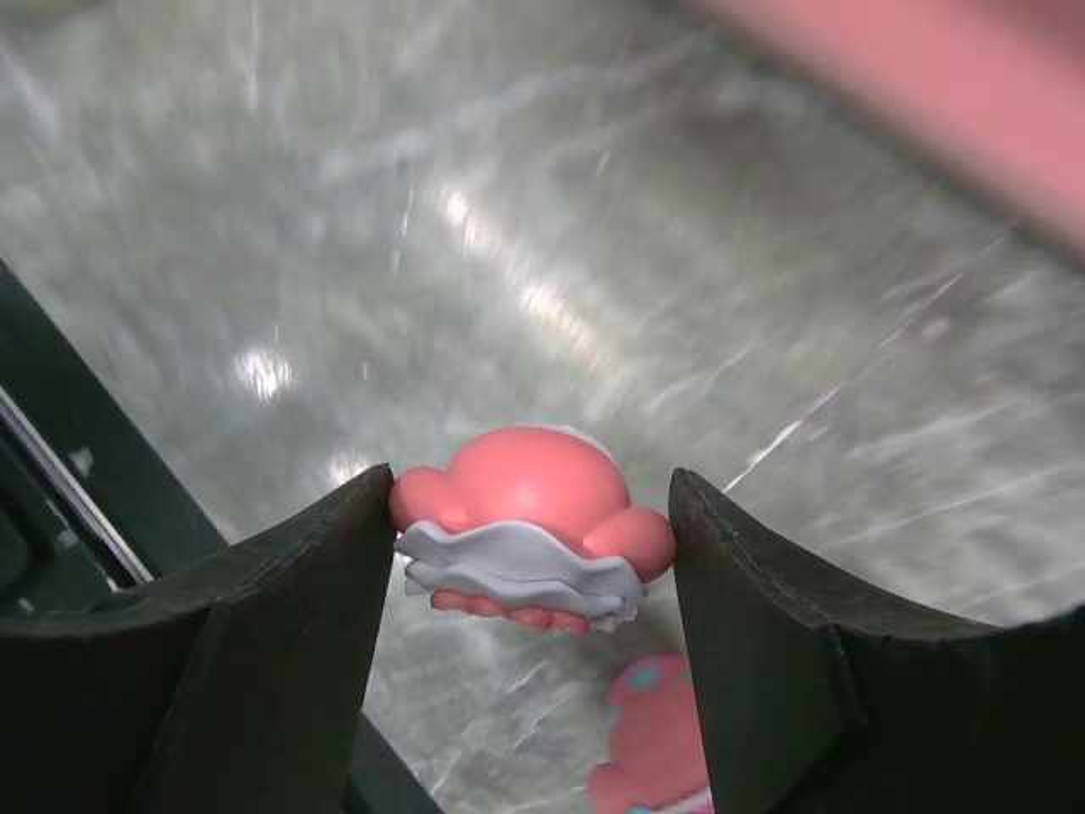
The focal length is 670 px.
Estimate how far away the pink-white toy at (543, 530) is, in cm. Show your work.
Real size ≈ 5.3 cm
Edge pixels: (399, 530), (670, 530)
Apparent size = 670 − 399 = 271 px
Depth = focal length × real size ÷ apparent size = 670 × 5.3 ÷ 271 = 13.1 cm
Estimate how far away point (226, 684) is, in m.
0.074
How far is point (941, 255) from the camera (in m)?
0.256
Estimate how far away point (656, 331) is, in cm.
25.5
